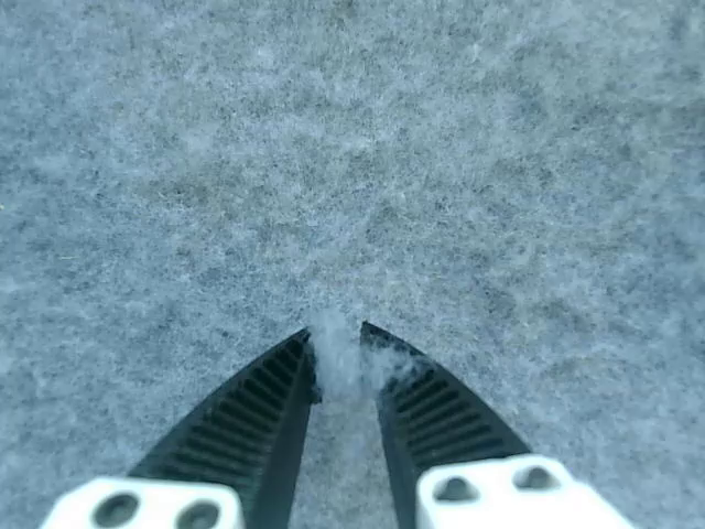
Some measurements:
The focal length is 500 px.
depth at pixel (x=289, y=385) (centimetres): 11
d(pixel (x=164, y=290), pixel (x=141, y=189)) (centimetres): 3
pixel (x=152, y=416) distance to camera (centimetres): 14
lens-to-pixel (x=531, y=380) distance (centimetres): 13
